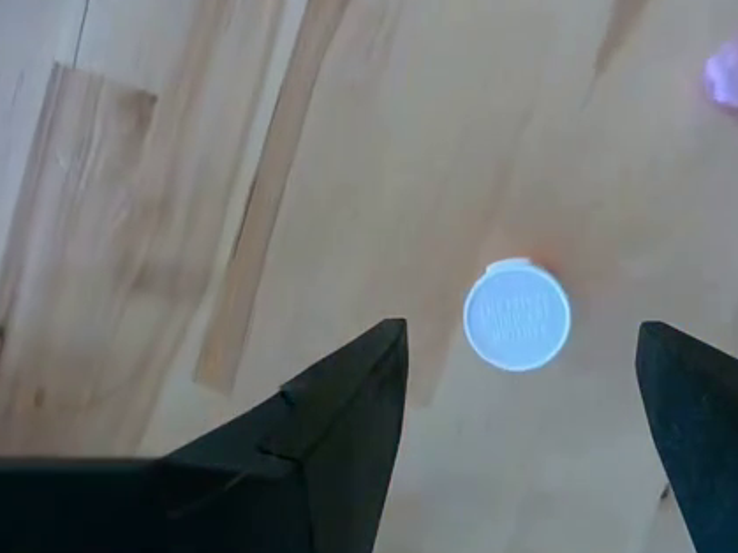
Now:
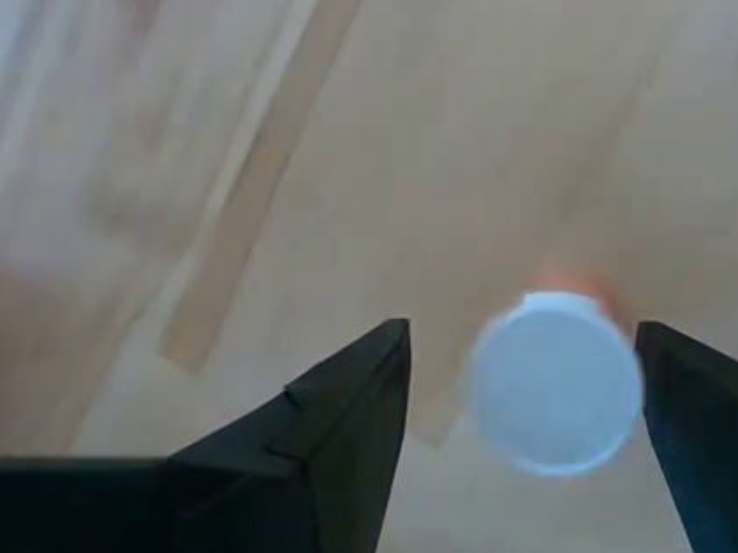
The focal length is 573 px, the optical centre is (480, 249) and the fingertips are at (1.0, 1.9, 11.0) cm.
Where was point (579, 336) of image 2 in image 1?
[529, 284]
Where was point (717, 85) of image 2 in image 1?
[578, 112]
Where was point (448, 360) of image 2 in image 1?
[437, 342]
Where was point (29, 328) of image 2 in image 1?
[78, 386]
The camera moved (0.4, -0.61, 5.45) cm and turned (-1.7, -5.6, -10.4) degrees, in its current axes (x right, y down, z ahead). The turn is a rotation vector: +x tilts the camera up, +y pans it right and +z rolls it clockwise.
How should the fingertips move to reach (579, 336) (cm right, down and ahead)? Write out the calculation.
Match in image 1: (529, 284)
Lens distortion: small
With the camera's turn undone = (529, 284) rotated by (1.7, 5.6, 10.4) degrees = (580, 281)
Parallax in y = 281 − 336 = -55 px
Pixels from centre = 281 − 249 = 32 px
Depth = (focal length × move down − pixels from centre × move ahead) / parallax = (573 × (-0.61) − 32 × 5.45) / (-55) = (-349.53 − 174.4) / (-55) = -523.93 / (-55) = 9.5 cm
Right of the camera = (x − centre x) × depth / focal length = (579 − 480) × 9.5 / 573 = 1.6 cm
Down from the camera = (y − centre y) × depth / focal length = (336 − 249) × 9.5 / 573 = 1.4 cm
From the fingertips = (right, down, depth) − fingertips = (1.6, 1.4, 9.5) − (1.0, 1.9, 11.0) = (0.6, -0.5, -1.5) cm
Would closing now pinch that exact spot? yes
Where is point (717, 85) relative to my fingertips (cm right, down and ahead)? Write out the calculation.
Match in image 1: (578, 112)
Lens distortion: small
With the camera's turn undone = (578, 112) rotated by (1.7, 5.6, 10.4) degrees = (663, 116)
Parallax in x = 663 − 717 = -54 px
Pixels from centre = 663 − 480 = 183 px
Depth = (focal length × move right − pixels from centre × move ahead) / parallax = (573 × 0.4 − 183 × 5.45) / (-54) = (229.2 − 997.35) / (-54) = -768.15 / (-54) = 14.2 cm
Right of the camera = (x − centre x) × depth / focal length = (717 − 480) × 14.2 / 573 = 5.9 cm
Down from the camera = (y − centre y) × depth / focal length = (85 − 249) × 14.2 / 573 = -4.1 cm
From the fingertips = (right, down, depth) − fingertips = (5.9, -4.1, 14.2) − (1.0, 1.9, 11.0) = (4.9, -6.0, 3.2) cm
Would closing now pinch that exact spot? no
